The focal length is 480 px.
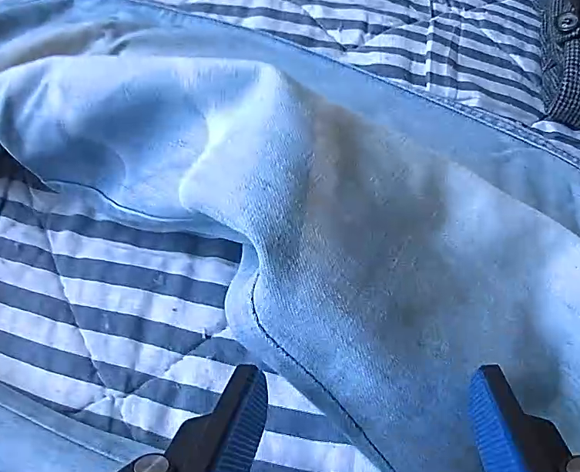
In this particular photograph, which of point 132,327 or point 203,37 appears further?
point 203,37

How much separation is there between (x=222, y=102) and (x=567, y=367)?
15.2 cm

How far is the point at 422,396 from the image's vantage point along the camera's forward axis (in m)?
0.13

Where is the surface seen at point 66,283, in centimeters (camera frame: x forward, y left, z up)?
(17.7, 9.1, -1.8)

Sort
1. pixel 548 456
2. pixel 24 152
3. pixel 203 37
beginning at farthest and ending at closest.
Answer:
1. pixel 203 37
2. pixel 24 152
3. pixel 548 456

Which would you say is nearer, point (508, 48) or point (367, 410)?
point (367, 410)

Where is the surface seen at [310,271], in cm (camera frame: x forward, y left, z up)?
(13.5, -0.6, -1.0)

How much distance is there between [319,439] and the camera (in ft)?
0.47

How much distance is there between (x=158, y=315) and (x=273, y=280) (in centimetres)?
5.8

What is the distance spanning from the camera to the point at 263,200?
0.14 metres

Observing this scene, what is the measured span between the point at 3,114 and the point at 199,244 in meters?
0.11

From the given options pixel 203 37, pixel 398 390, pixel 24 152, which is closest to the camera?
pixel 398 390

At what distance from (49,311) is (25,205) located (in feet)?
0.20

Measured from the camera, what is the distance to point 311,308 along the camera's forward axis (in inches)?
5.47

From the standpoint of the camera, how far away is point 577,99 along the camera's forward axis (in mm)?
209

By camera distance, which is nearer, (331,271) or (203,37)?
(331,271)

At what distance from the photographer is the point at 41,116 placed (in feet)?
0.58

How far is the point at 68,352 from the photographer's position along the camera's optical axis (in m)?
0.16

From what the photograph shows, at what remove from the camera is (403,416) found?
5.15 inches

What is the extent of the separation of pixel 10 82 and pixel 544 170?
258 mm

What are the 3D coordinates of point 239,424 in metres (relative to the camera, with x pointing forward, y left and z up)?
(0.090, 0.011, -0.038)

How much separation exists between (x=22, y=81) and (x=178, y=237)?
0.348ft

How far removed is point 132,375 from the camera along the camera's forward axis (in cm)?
15.7
